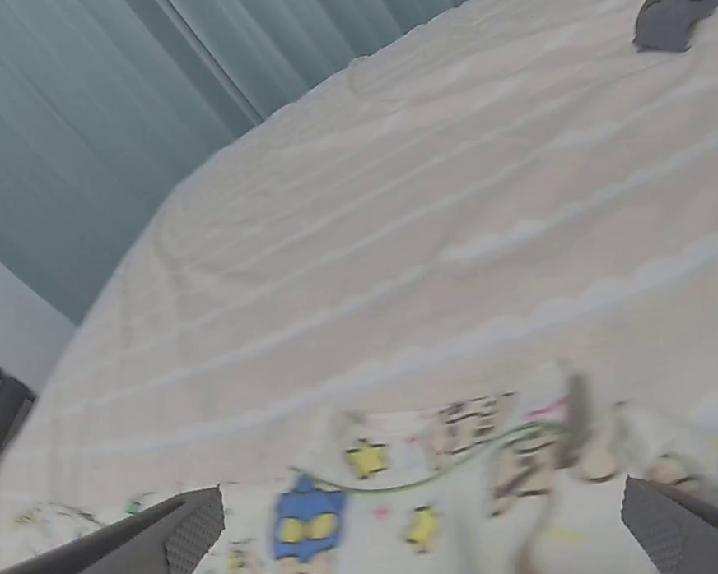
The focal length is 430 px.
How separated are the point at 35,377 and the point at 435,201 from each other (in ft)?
7.973

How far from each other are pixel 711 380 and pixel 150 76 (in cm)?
172.8

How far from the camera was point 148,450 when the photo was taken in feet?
1.221

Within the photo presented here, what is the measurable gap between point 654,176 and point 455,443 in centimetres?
20.0

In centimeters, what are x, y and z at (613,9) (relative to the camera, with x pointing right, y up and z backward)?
(31.0, 35.1, -41.4)

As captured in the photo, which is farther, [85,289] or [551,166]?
[85,289]

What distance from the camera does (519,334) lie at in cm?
21.3

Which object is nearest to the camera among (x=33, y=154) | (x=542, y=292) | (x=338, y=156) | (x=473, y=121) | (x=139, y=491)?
(x=542, y=292)

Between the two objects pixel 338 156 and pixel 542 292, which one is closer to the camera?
pixel 542 292

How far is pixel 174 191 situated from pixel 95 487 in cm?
117.8

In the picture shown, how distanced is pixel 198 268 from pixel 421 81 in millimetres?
437

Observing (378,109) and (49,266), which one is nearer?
(378,109)

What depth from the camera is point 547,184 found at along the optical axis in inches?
10.92

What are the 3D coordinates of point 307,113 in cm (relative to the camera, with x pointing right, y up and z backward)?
(-12.4, 40.0, -94.5)

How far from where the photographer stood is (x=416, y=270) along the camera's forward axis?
304 millimetres

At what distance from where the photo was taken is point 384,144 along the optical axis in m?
0.509

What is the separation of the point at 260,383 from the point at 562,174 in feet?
0.909

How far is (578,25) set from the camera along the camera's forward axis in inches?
16.71

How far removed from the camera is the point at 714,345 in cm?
14.3

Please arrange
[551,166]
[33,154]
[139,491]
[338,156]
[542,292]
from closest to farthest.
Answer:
[542,292] → [551,166] → [139,491] → [338,156] → [33,154]

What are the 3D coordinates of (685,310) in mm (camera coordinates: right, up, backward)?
(149, -11, -161)

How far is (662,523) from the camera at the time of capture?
2.74 inches

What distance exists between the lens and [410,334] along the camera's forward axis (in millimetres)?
261
